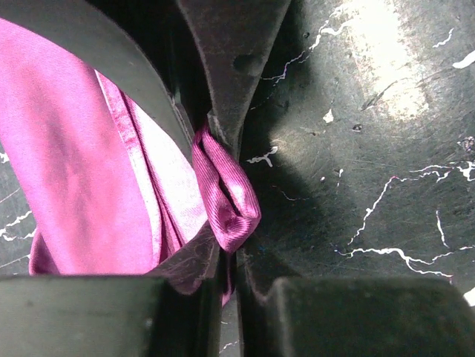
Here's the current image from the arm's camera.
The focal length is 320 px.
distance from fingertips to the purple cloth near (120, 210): 6.2 cm
